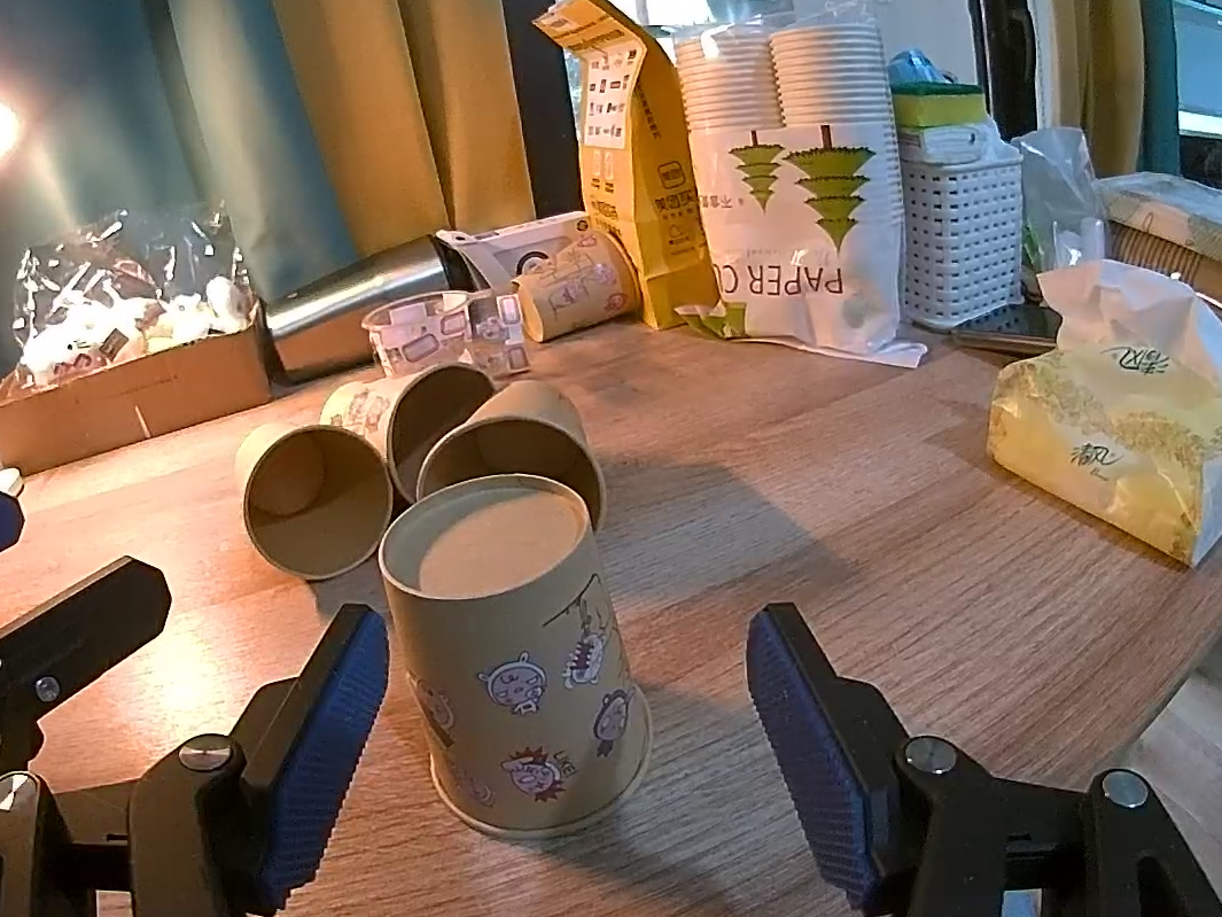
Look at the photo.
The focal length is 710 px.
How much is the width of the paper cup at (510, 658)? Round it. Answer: 0.05 meters
